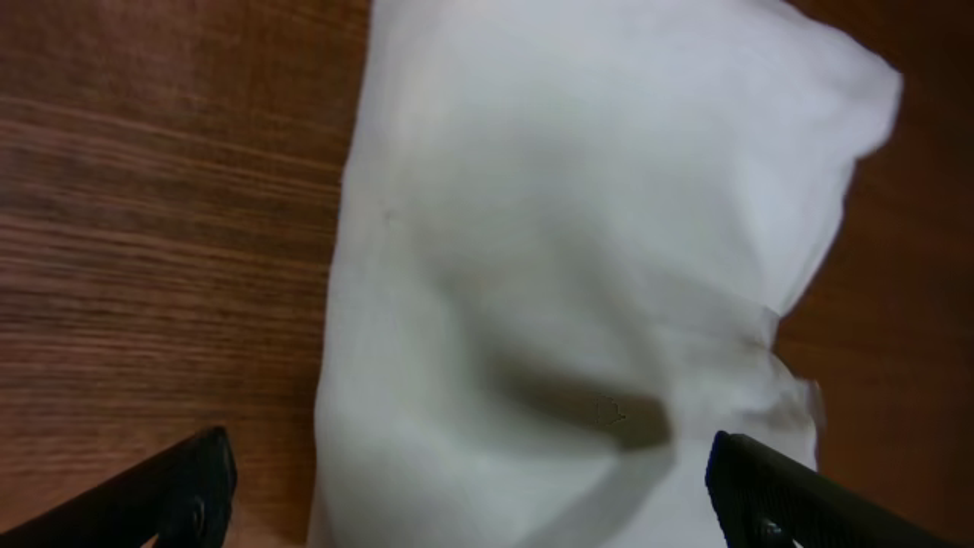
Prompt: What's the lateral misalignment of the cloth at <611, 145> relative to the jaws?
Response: right 43 millimeters

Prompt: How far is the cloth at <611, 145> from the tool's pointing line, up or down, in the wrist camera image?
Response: up 41 millimeters

